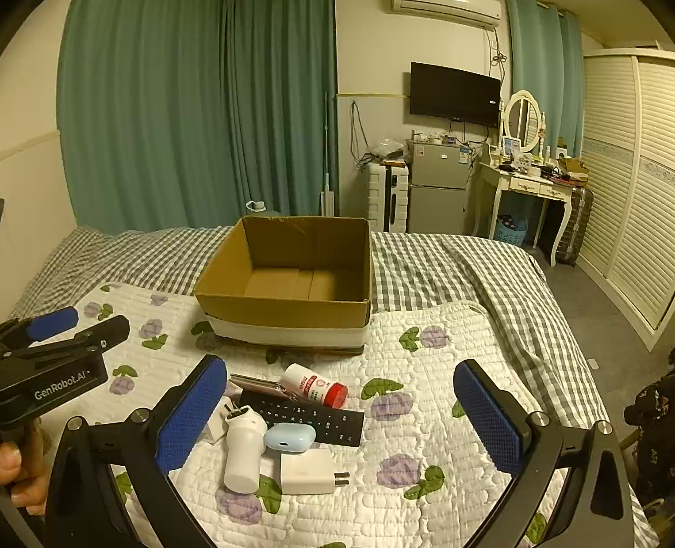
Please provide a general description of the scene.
The photo shows a bedroom in which a bed with checked bedding and a floral quilt holds an open box and a small group of everyday items. Parts of black gripper devices with blue pads appear in the foreground, and a hand is visible at the left edge. Teal curtains, a screen on the wall, a vanity with a mirror and a white louvred wardrobe can be seen in the background.
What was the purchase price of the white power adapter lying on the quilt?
The purchase price of the adapter cannot be determined from the photo.
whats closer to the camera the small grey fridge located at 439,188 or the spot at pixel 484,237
small grey fridge located at 439,188
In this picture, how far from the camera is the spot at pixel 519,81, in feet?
4.5
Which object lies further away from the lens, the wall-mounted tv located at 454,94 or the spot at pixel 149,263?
wall-mounted tv located at 454,94
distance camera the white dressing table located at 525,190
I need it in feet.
4.9
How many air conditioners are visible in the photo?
One air conditioner.
